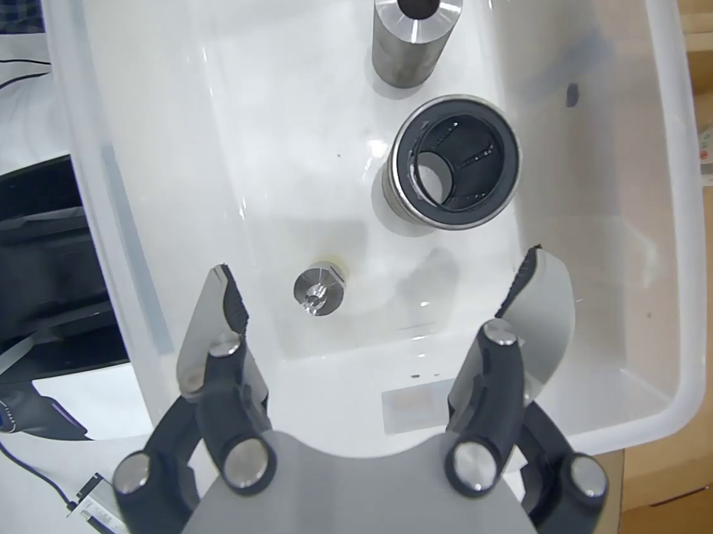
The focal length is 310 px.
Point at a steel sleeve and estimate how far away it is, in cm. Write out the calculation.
Position in the image: (417, 27)
Endpoints: (373, 19), (455, 23)
Size in pixels = √((455 - 373)² + (23 - 19)²) = 82 px
True size ≈ 3.5 cm
Distance = focal length · true size / size in pixels = 310 · 3.5 / 82 = 13.2 cm
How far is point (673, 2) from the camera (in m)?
0.08
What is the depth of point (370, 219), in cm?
18.8
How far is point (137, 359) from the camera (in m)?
0.10
